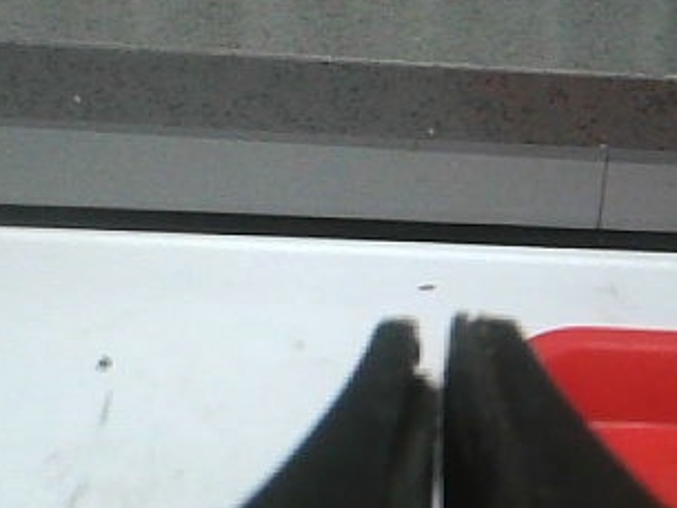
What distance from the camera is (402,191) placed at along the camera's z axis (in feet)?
1.796

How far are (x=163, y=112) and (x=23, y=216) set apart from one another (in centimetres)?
9.7

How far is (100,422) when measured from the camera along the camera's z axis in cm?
42.4

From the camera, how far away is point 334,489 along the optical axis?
3.35 inches

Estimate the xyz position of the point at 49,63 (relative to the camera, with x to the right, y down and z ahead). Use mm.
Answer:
(-133, -89, 518)

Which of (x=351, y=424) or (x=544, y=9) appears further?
(x=544, y=9)

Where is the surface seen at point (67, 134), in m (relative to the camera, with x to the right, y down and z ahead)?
(-0.130, -0.059, 0.540)

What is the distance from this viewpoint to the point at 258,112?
52.3 cm

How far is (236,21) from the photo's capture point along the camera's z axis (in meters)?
0.552

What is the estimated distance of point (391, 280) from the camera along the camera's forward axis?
0.519 m

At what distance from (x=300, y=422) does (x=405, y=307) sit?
93mm

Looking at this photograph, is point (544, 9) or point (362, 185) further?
point (544, 9)

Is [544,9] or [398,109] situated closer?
[398,109]

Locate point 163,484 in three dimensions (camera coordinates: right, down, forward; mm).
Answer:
(-59, 78, 393)

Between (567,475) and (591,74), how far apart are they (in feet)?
1.436

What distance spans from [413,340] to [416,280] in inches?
15.82

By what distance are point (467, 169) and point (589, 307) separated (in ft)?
0.303

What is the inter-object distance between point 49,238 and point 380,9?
0.204 m

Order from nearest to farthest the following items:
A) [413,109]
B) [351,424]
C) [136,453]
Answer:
[351,424] < [136,453] < [413,109]

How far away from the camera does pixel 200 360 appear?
45.9cm

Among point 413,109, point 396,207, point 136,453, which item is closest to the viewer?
point 136,453

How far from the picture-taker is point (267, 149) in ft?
1.763

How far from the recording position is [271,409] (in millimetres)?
431
